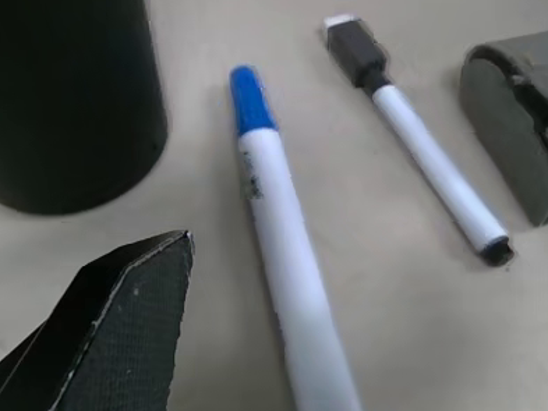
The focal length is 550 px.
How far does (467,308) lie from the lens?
13.5 cm

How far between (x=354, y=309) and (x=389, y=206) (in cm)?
3.4

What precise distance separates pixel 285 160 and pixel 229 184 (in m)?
0.02

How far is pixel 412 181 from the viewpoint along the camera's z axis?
159 millimetres

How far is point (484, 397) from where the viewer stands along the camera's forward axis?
4.80 inches

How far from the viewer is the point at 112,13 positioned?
0.12 meters

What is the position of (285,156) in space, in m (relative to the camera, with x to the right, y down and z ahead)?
(0.003, -0.014, 0.155)

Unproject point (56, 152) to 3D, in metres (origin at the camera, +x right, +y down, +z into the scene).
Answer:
(-0.050, -0.012, 0.132)

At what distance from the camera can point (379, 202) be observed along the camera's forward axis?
15.5 centimetres

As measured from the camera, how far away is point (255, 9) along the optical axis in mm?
204

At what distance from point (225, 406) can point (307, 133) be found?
0.276ft

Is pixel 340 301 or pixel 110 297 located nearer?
pixel 110 297

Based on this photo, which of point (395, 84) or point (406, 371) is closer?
point (406, 371)

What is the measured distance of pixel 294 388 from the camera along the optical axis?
4.70 inches

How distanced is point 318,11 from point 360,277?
0.11 meters

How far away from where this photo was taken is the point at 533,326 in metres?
0.13

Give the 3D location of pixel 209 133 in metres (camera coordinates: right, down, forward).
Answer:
(-0.019, -0.022, 0.170)

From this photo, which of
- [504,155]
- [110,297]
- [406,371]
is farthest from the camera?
[504,155]

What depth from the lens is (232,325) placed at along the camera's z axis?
135mm

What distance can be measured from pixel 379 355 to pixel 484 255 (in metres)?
0.04

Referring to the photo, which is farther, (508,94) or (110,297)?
(508,94)

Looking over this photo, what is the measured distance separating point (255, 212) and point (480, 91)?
0.08 m

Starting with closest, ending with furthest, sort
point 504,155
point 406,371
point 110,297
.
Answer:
1. point 110,297
2. point 406,371
3. point 504,155
